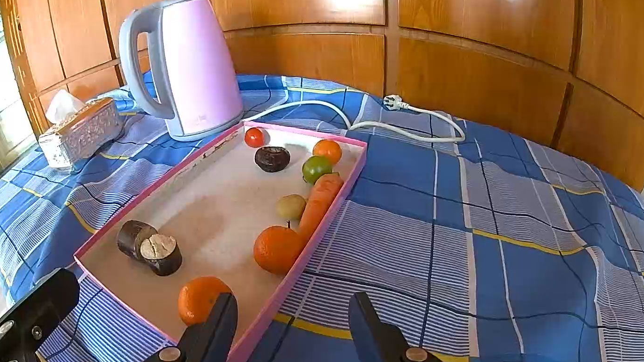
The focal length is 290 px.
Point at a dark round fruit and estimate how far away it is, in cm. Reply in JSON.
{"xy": [271, 158], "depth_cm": 33.5}
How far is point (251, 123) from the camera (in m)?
0.400
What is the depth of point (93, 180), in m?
0.391
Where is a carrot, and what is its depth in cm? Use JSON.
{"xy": [322, 196], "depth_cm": 26.3}
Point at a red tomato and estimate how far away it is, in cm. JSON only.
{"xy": [254, 137], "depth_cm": 38.5}
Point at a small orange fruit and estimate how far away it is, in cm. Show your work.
Position in the image: (327, 151)
Edge pixels: (316, 143), (341, 157)
Apparent span = √((341 - 316)² + (157 - 143)²) = 29 px
True span ≈ 3.5 cm
Depth = focal length × true span / apparent span = 290 × 3.5 / 29 = 35.0 cm
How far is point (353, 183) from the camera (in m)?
0.321
